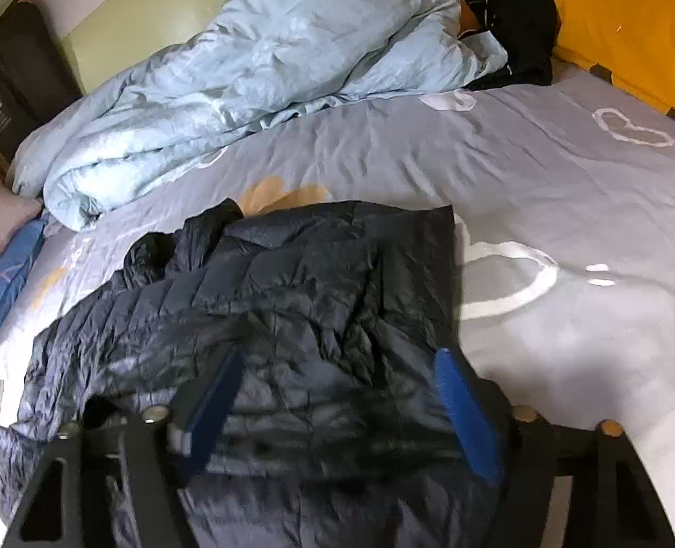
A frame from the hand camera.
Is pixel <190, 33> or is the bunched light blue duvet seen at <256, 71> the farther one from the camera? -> Pixel <190, 33>, I'd say.
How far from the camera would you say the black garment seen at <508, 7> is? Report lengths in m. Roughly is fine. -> Looks like 0.44 metres.
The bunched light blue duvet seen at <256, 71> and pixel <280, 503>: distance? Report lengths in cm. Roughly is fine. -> My estimate is 58 centimetres.
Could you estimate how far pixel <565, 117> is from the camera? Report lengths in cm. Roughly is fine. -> It's 32 centimetres away.
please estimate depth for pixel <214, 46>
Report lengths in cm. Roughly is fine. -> I'd estimate 49 centimetres.
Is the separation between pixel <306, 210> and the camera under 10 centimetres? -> Nope.
